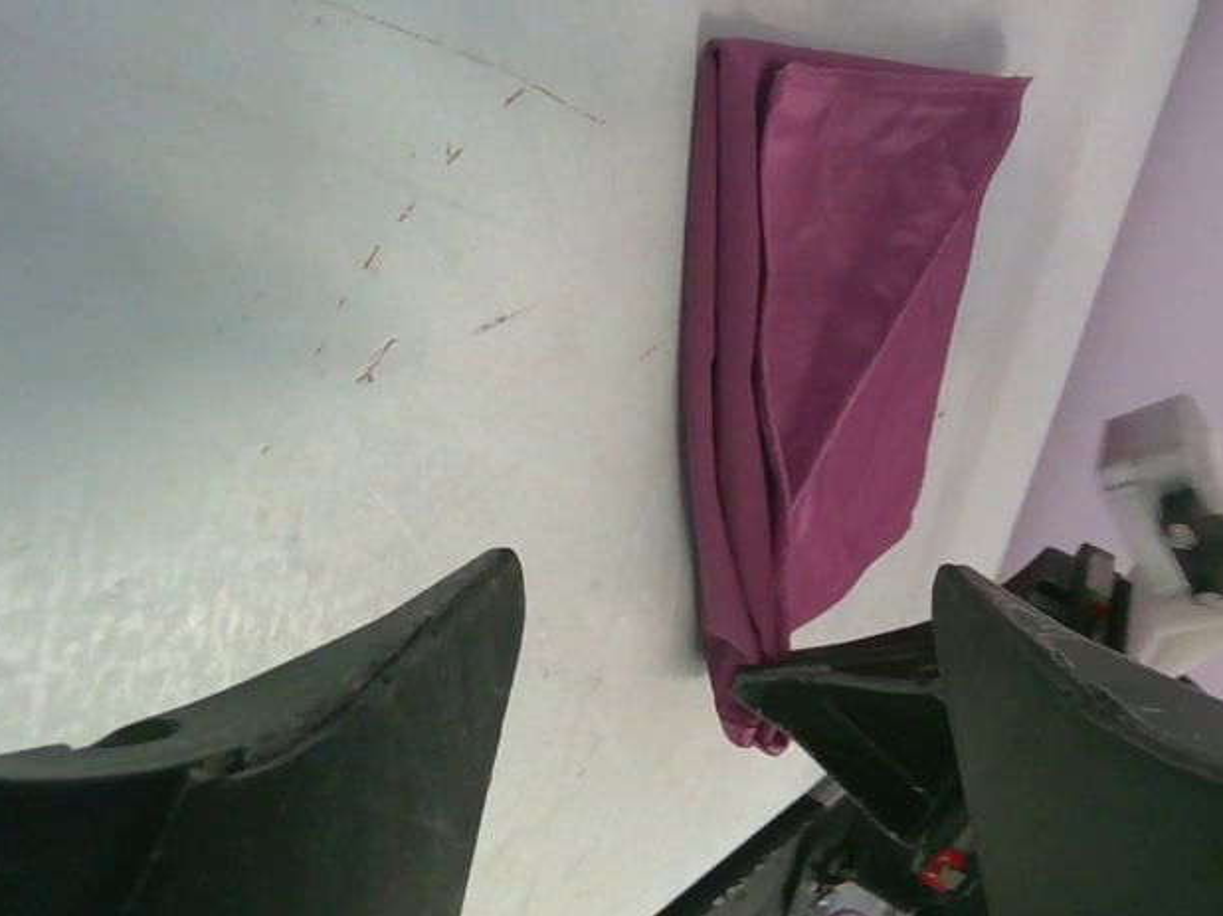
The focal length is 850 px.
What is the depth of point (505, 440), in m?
0.21
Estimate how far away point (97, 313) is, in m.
0.13
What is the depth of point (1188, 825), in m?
0.07
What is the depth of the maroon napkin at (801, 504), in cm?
30.5
